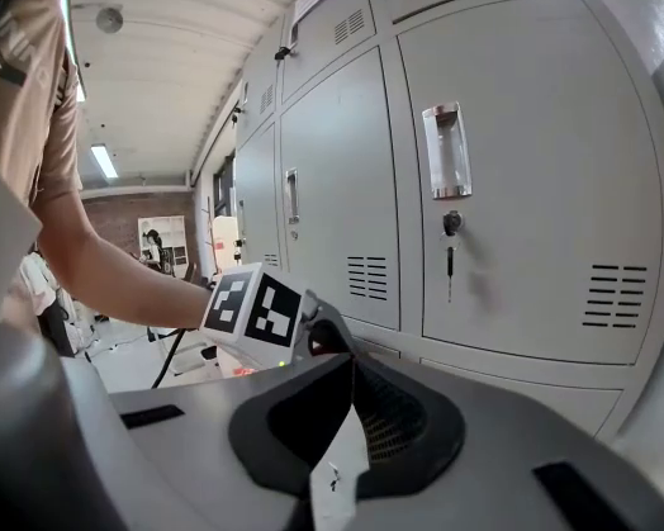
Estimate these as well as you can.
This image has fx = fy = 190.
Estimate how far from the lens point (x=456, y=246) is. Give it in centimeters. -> Roughly 17.4 cm.
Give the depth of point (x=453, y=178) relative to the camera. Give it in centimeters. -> Roughly 16.3 cm.
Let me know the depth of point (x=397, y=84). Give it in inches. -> Roughly 7.0 in.
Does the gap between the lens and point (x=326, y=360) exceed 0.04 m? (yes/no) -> Yes.
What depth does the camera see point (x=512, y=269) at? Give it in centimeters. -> Roughly 13.7 cm.
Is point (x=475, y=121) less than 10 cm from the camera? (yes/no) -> No.
